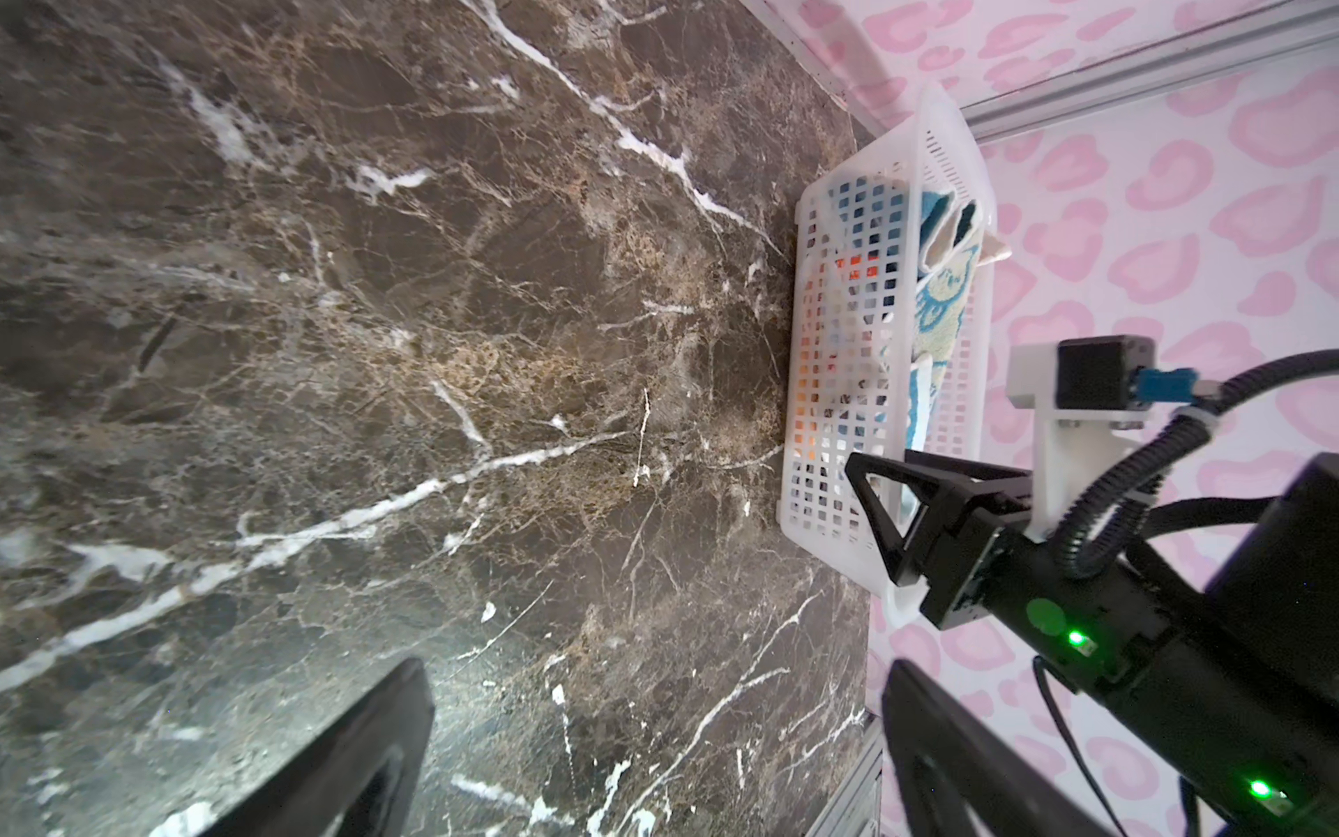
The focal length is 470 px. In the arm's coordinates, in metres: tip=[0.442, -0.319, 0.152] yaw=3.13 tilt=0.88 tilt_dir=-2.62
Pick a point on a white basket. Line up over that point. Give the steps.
White basket: at (858, 213)
Spot straight below the gripper: (395, 538)
Gap right in the image: about 0.293 m
Gap up in the image: about 0.174 m
Image right, in the arm's axes = (cos(yaw), sin(yaw)) = (cos(3.13), sin(3.13)) = (-1.000, 0.012)
Image up, in the arm's axes = (-sin(yaw), cos(yaw)) = (-0.012, -1.000)
Move = gap right * image right + gap up * image up = 0.293 * (-1.000, 0.012) + 0.174 * (-0.012, -1.000) = (-0.295, -0.170) m
Goal = tip + move = (0.442, -0.319) + (-0.295, -0.170) = (0.147, -0.489) m
Distance to move = sqrt((-0.295)^2 + (-0.170)^2) = 0.340 m
Lined up before moving (within 0.02 m)? 0.340 >= 0.02, so no
